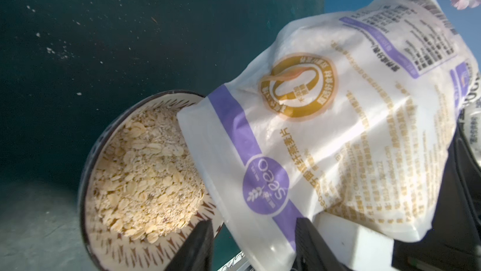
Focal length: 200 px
### To back the gripper away from the cream lattice bowl at (117, 253) along the image's horizontal axis, should it move left or right?
right

### If the robot picked up the oat bag at (327, 130), which way would it have to carry it in the image to reach the cream lattice bowl at (117, 253), down or up?
down

### Which is it in the photo: is the oat bag at (327, 130) to the left or to the right of the cream lattice bowl at (117, 253)?
right

### Advancing 1cm: do the gripper fingertips stop short of the oat bag at (327, 130)? Answer yes or no.
yes

